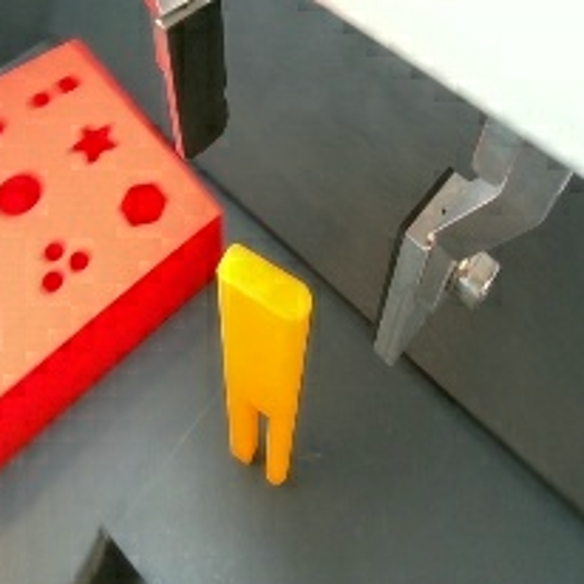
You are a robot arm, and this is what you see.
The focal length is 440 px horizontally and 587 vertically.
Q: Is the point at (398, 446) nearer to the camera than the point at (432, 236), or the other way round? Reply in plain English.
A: That's the point at (432, 236).
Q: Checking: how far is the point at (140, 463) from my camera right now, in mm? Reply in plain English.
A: 290 millimeters, roughly.
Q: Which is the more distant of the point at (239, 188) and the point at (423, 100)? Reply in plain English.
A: I'd go with the point at (239, 188).
